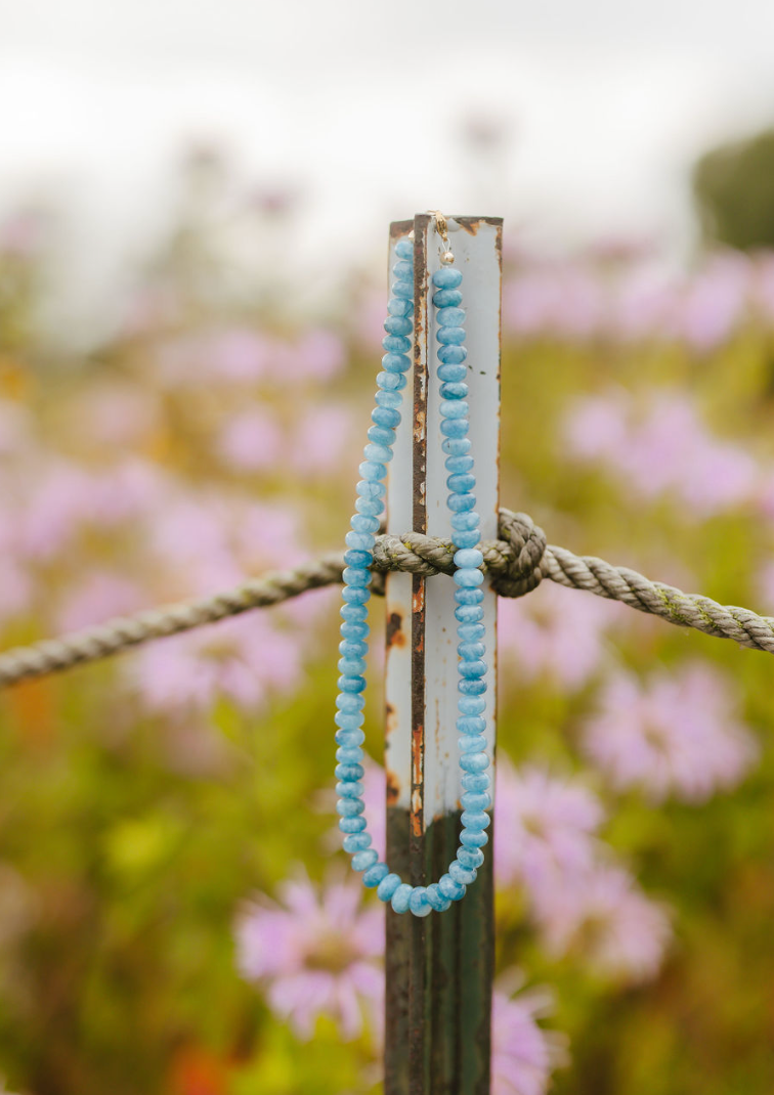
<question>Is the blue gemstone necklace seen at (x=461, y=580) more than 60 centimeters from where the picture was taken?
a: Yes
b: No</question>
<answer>b</answer>
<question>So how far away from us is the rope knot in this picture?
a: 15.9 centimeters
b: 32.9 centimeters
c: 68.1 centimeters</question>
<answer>b</answer>
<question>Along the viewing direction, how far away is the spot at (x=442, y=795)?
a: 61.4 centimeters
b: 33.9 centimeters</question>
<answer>b</answer>
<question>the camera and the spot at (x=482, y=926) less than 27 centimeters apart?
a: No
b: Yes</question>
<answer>a</answer>
